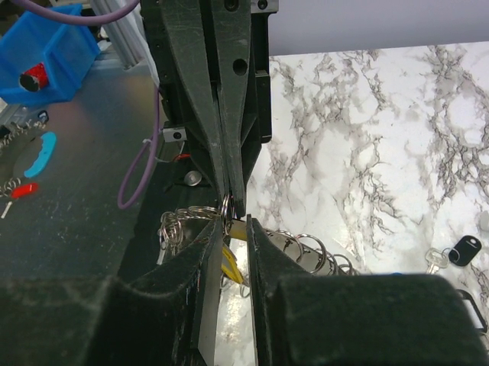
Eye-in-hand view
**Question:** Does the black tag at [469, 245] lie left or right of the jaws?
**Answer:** Right, judging by the image.

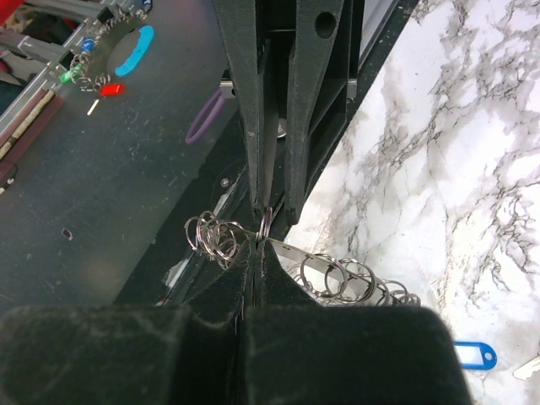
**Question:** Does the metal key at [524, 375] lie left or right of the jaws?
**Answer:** Right, judging by the image.

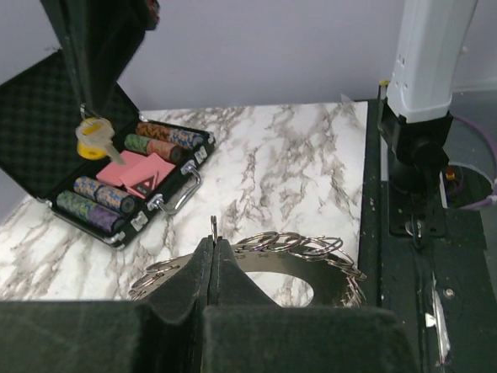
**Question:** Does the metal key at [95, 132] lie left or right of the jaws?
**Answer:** Left, judging by the image.

